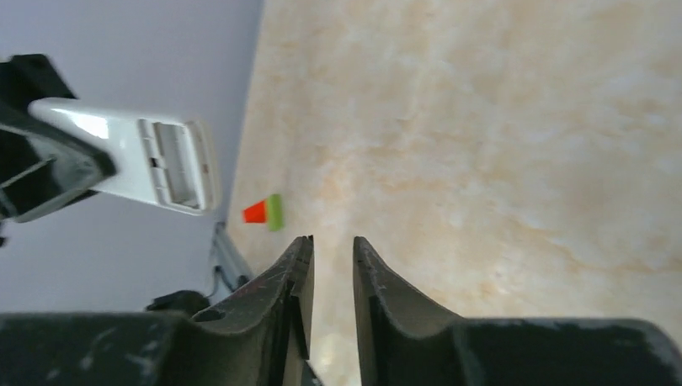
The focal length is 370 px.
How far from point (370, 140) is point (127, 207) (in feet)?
1.870

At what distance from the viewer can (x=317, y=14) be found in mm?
484

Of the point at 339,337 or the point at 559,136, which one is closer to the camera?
the point at 559,136

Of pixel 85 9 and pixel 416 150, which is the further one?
pixel 85 9

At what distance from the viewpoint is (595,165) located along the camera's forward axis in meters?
0.198

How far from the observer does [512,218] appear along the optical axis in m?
0.237

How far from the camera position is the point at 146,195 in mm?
199

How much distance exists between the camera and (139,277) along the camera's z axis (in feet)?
2.506

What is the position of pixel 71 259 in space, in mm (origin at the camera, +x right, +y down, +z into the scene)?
(-514, 127, 686)

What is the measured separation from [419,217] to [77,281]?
71.9 centimetres

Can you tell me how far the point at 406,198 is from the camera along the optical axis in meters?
0.321

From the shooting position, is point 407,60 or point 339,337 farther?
point 339,337

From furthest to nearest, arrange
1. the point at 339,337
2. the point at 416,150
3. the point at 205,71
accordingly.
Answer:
the point at 205,71, the point at 339,337, the point at 416,150

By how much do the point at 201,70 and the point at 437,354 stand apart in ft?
2.497

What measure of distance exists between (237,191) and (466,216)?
1.765 ft

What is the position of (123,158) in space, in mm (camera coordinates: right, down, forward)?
(-117, -19, 194)

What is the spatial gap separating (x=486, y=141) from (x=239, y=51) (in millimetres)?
610

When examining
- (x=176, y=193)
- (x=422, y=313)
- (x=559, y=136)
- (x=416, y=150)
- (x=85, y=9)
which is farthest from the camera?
(x=85, y=9)

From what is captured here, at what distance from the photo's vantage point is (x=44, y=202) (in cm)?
21.4

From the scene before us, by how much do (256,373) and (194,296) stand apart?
1.676ft

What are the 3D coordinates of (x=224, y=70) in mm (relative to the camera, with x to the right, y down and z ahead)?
(-232, -245, 722)

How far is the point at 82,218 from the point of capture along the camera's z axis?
26.56 inches

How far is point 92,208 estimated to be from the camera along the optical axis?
678mm
